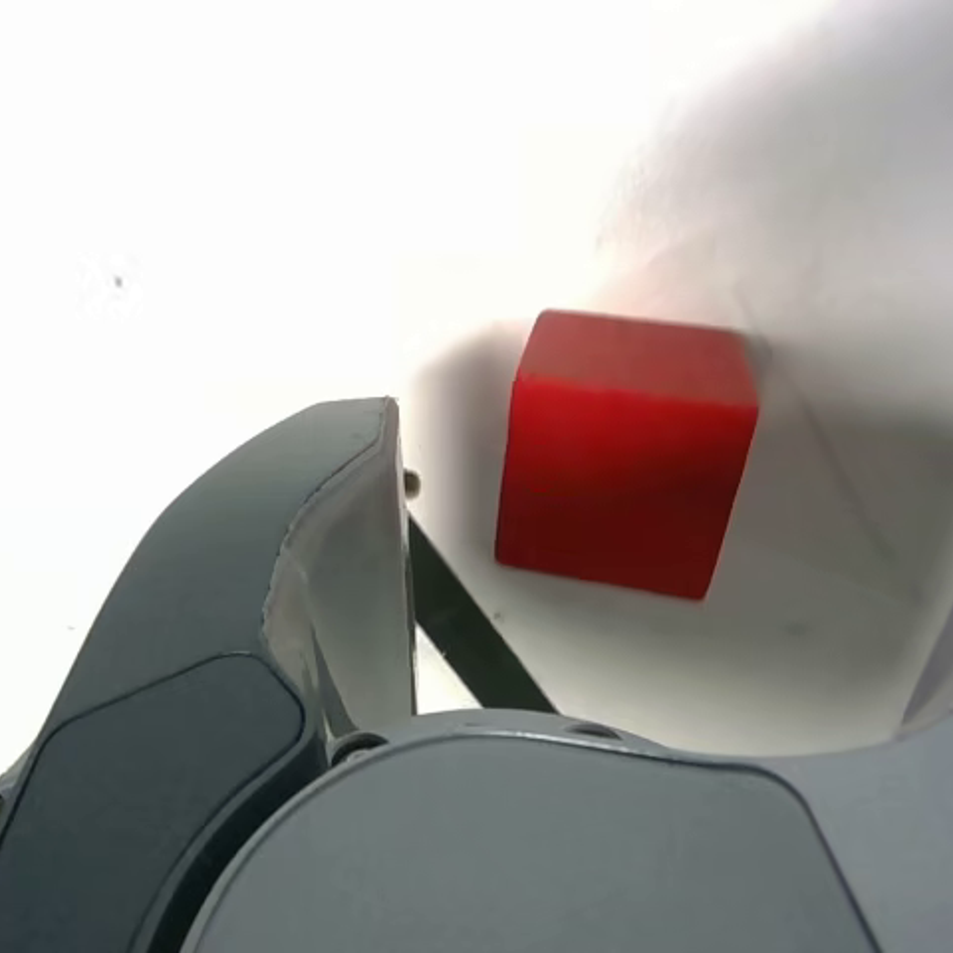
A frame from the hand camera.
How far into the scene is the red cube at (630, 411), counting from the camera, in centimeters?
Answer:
Close to 12.9 centimeters.
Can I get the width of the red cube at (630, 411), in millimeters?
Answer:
Probably around 39 millimeters.
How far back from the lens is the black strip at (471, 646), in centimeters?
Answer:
That's 21.6 centimeters.
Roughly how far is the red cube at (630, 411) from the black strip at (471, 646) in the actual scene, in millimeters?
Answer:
approx 106 millimeters
